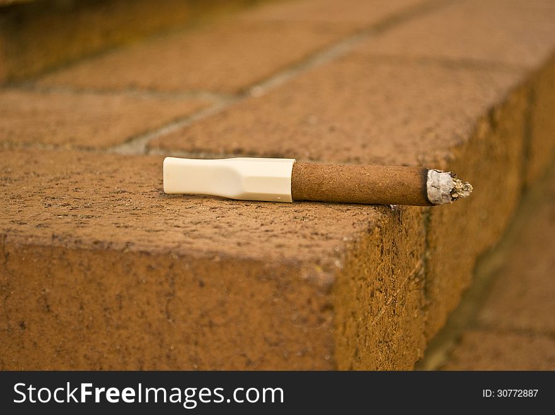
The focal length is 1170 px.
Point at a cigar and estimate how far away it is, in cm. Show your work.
Location: (312, 182)
Opposite edges: (163, 175), (471, 190)
Apparent span = sqrt((471 - 163)^2 + (190 - 175)^2) = 308 px
Physical span: about 8.5 cm
Distance from the camera = focal length * physical span / apparent span = 1170 * 8.5 / 308 = 32.3 cm
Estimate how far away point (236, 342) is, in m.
0.298
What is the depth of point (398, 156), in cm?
37.4
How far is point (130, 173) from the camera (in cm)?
37.1
